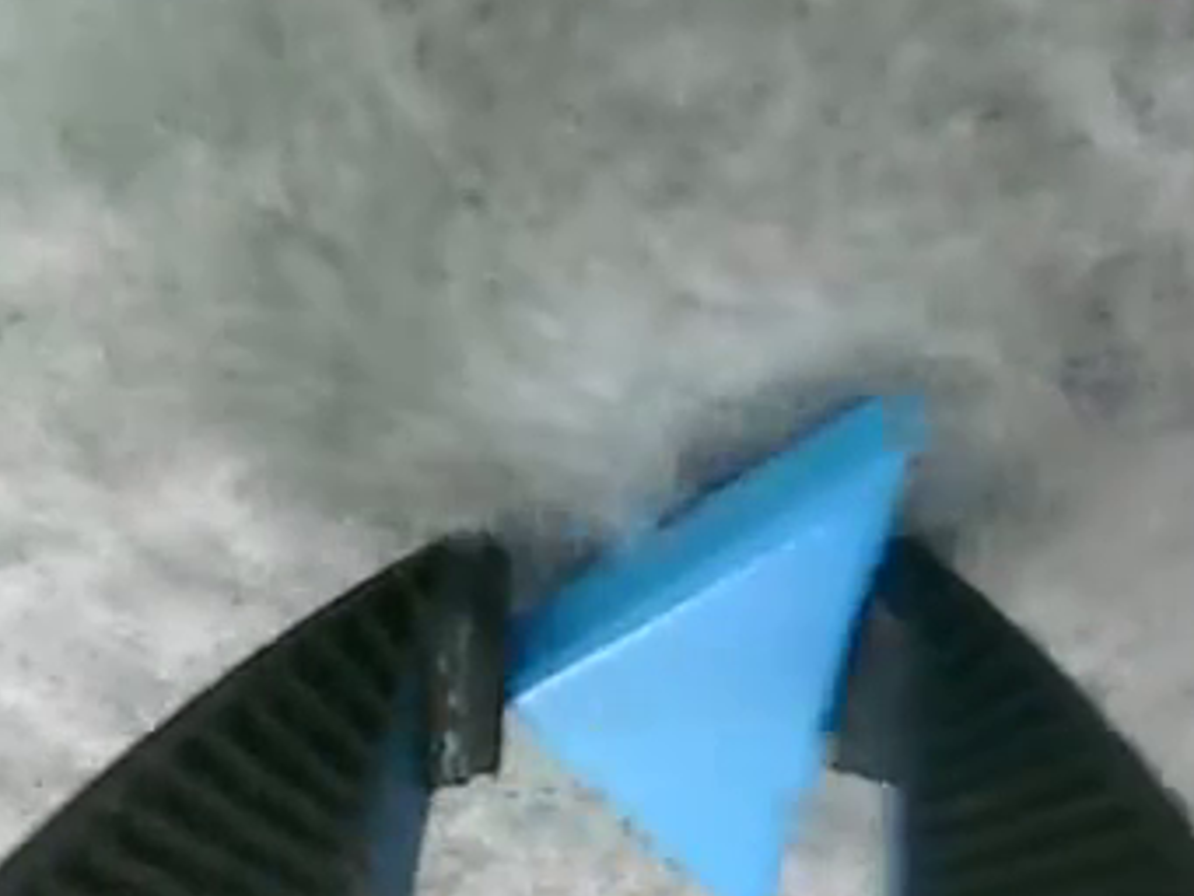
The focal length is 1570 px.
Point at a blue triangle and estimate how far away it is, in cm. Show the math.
Location: (709, 673)
Opposite edges: (572, 582), (846, 667)
Size in pixels = sqrt((846 - 572)**2 + (667 - 582)**2) = 287 px
Real size ~ 2.0 cm
Distance = focal length * real size / size in pixels = 1570 * 2.0 / 287 = 10.9 cm
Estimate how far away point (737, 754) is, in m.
0.11
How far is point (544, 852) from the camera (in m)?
0.13
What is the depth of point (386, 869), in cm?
9.8
